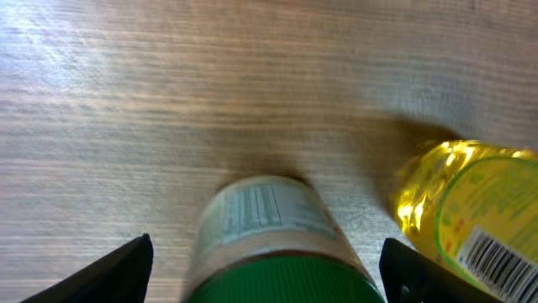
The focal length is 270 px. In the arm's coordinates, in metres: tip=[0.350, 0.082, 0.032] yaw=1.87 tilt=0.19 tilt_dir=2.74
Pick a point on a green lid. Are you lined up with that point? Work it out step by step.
Green lid: pixel (284, 282)
Spot straight below the gripper: (255, 197)
Error right in the image ≈ 0.002 m
Error up in the image ≈ 0.008 m (measured in the arm's xy plane; from this camera angle, the point appears below the landing spot)
Image right, in the arm's axes = (cos(yaw), sin(yaw)) = (cos(1.87), sin(1.87)) = (-0.295, 0.956)
Image up, in the arm's axes = (-sin(yaw), cos(yaw)) = (-0.956, -0.295)
Move = error right · image right + error up · image up = 0.002 · (-0.295, 0.956) + 0.008 · (-0.956, -0.295) = (-0.008, 0.000) m
New position = tip + move = (0.350, 0.082) + (-0.008, 0.000) = (0.342, 0.082) m
Distance to move = √((-0.008)² + 0.000²) = 0.008 m
Lined up (within 0.02 m)? 0.008 < 0.02, so yes
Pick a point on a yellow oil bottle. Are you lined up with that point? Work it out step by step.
Yellow oil bottle: pixel (471, 211)
Spot straight below the gripper: (255, 197)
Error right in the image ≈ 0.079 m
Error up in the image ≈ 0.009 m (measured in the arm's xy plane; from this camera angle, the point appears below the landing spot)
Image right, in the arm's axes = (cos(yaw), sin(yaw)) = (cos(1.87), sin(1.87)) = (-0.295, 0.956)
Image up, in the arm's axes = (-sin(yaw), cos(yaw)) = (-0.956, -0.295)
Move = error right · image right + error up · image up = 0.079 · (-0.295, 0.956) + 0.009 · (-0.956, -0.295) = (-0.032, 0.073) m
New position = tip + move = (0.350, 0.082) + (-0.032, 0.073) = (0.318, 0.155) m
Distance to move = √((-0.032)² + 0.073²) = 0.080 m
Lined up (within 0.02 m)? 0.080 ≥ 0.02, so no
